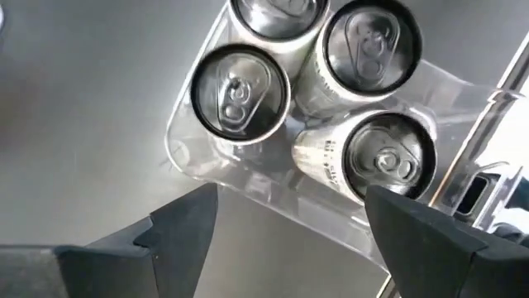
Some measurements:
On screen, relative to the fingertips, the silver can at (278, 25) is higher.
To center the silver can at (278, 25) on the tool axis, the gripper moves 0.4 centimetres left and 7.0 centimetres up.
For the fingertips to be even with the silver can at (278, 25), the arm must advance 6.3 centimetres.
